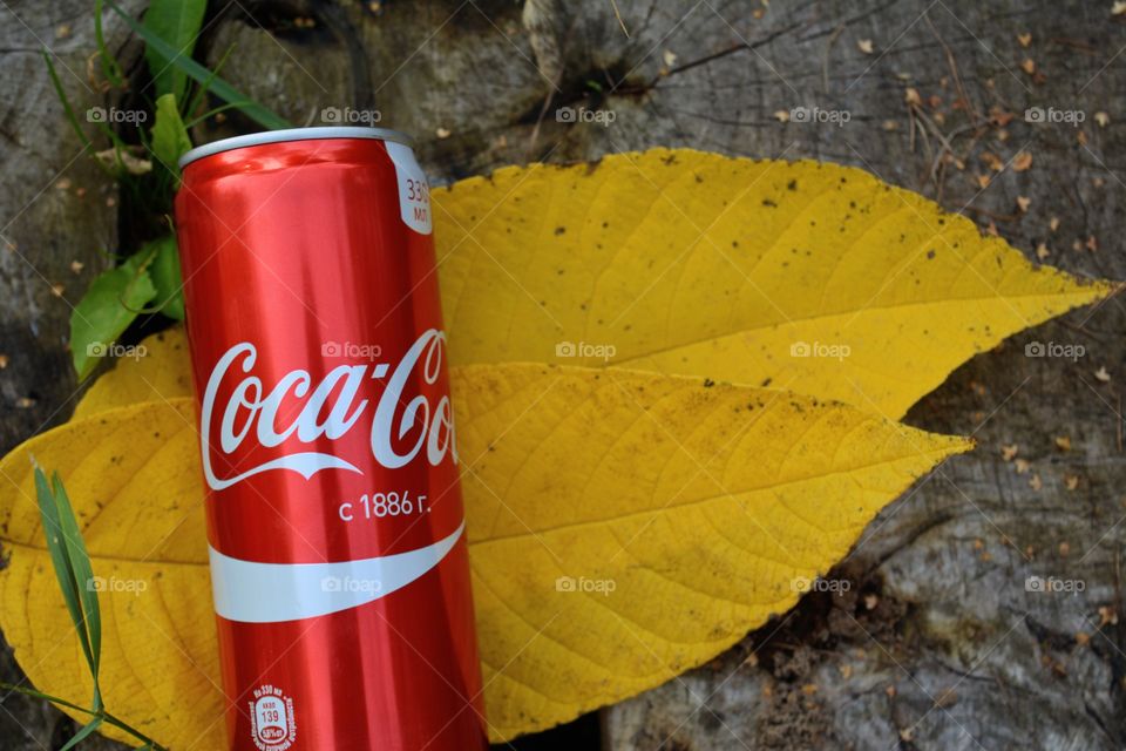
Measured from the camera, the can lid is 34cm away.
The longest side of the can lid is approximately 5cm.
